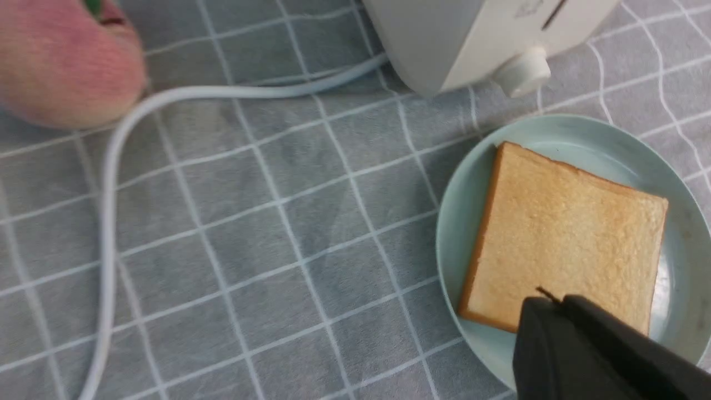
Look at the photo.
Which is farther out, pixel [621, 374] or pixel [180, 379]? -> pixel [180, 379]
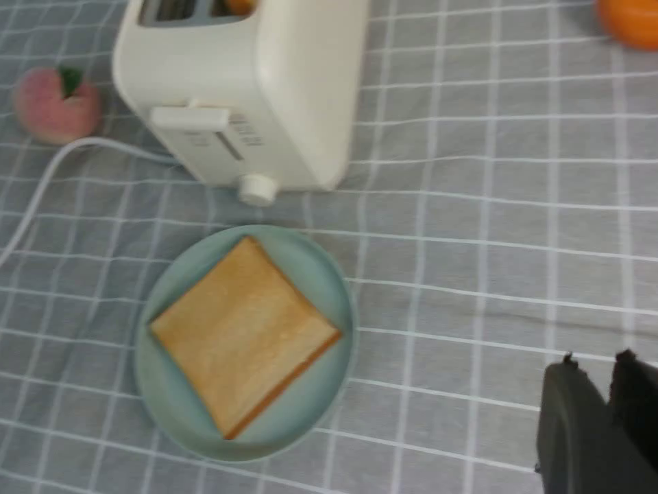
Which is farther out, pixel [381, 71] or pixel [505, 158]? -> pixel [381, 71]
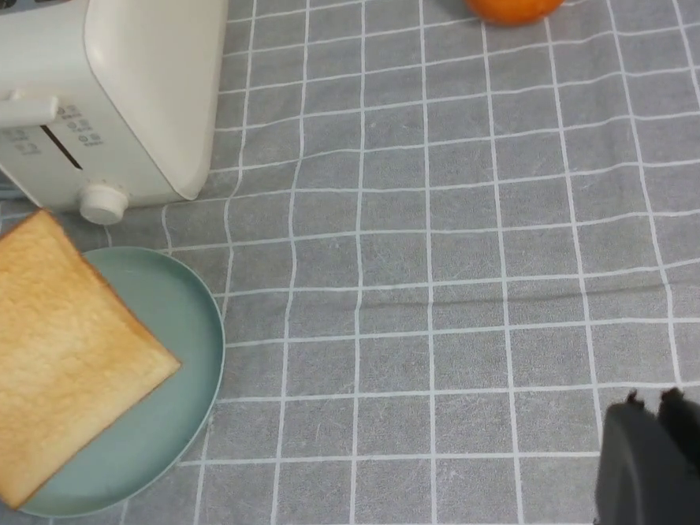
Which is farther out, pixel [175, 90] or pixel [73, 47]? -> pixel [175, 90]
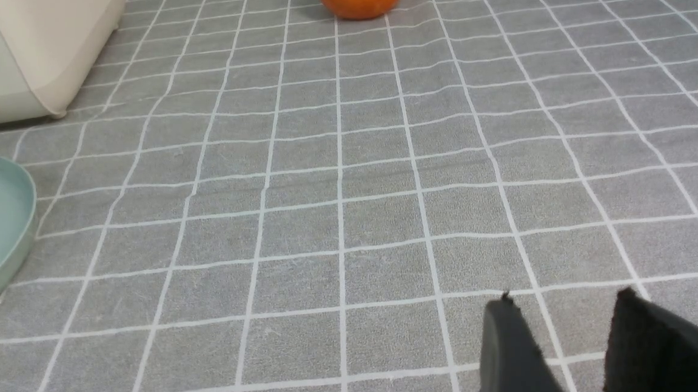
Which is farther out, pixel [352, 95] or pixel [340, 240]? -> pixel [352, 95]
